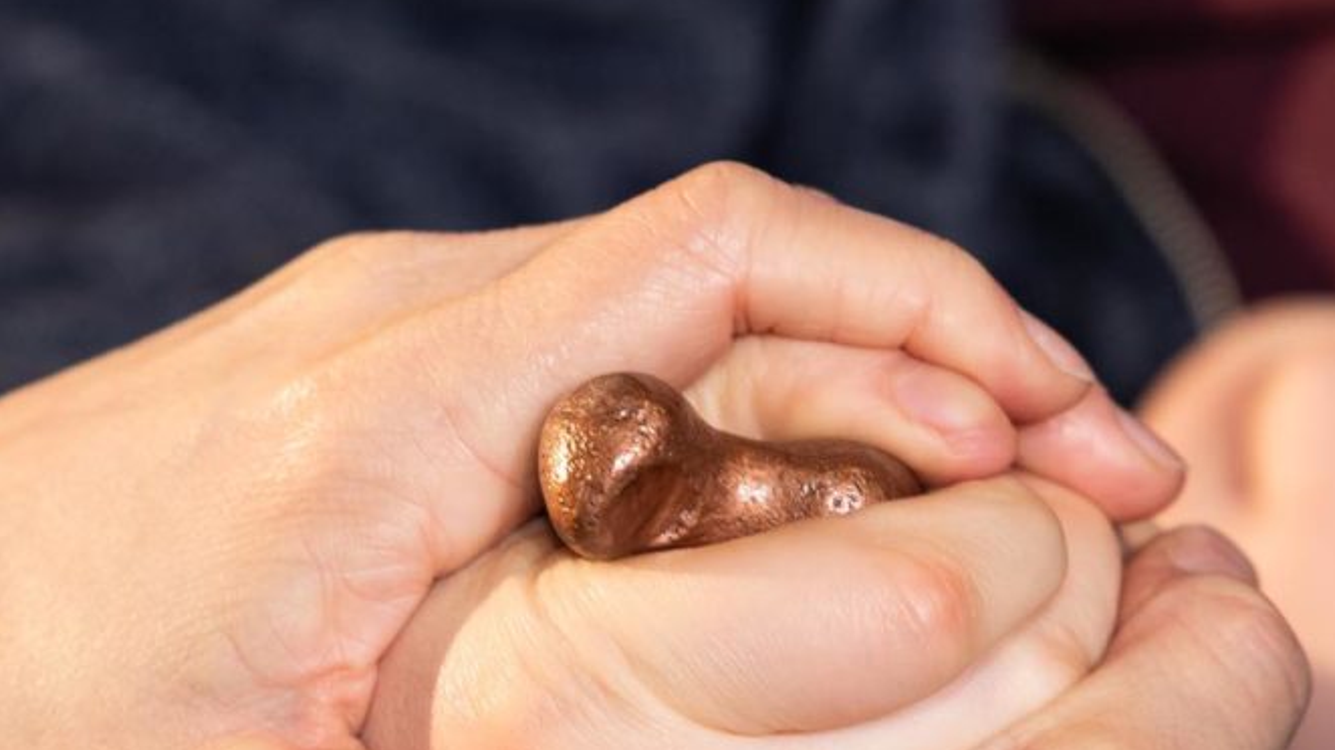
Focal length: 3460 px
What's the distance from my viewpoint to the metallic bronze sculpture (meters)? Round it.

In camera coordinates, the metallic bronze sculpture has a depth of 0.46 m.

how far away is the surface at (1081, 555) from the camera in this shot
Measure in meters. Round it.

The surface at (1081, 555) is at a depth of 0.49 m.

what depth is the surface at (1243, 704) at
Measure in meters. Round it.

The distance from the camera to the surface at (1243, 704) is 0.47 m.

Please report the distance between the lens and the surface at (747, 480). Measure in meters. Round it.

In camera coordinates, the surface at (747, 480) has a depth of 0.47 m.

distance from the metallic bronze sculpture near (686, 472) to the surface at (1243, 704) (meters)? Round it.

The Euclidean distance from the metallic bronze sculpture near (686, 472) to the surface at (1243, 704) measures 0.08 m.

